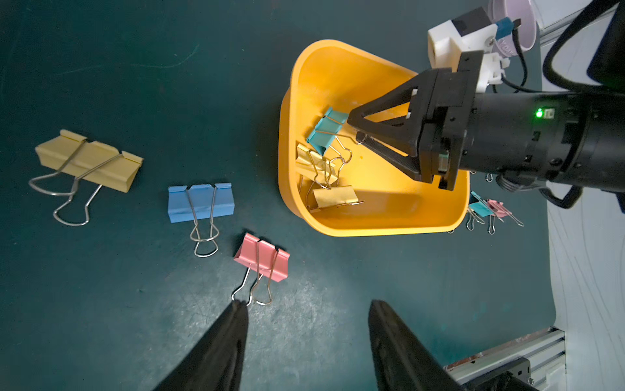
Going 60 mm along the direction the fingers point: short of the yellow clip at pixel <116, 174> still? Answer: Yes
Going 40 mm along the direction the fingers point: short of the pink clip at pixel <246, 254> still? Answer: Yes
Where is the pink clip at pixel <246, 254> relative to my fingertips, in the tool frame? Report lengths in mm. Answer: It's 58 mm left, 53 mm down and 92 mm forward.
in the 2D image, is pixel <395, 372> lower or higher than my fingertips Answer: In the 2D image, pixel <395, 372> appears lower than the fingertips.
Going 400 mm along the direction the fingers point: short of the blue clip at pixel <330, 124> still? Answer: No
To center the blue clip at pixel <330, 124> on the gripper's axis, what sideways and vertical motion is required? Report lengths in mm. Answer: To line the gripper up with the blue clip at pixel <330, 124> in its own frame, it should move 25 mm right and 36 mm up.
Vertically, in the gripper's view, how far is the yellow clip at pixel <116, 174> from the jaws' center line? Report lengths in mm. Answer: Estimate: 25 mm up.
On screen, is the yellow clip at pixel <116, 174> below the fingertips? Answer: No.
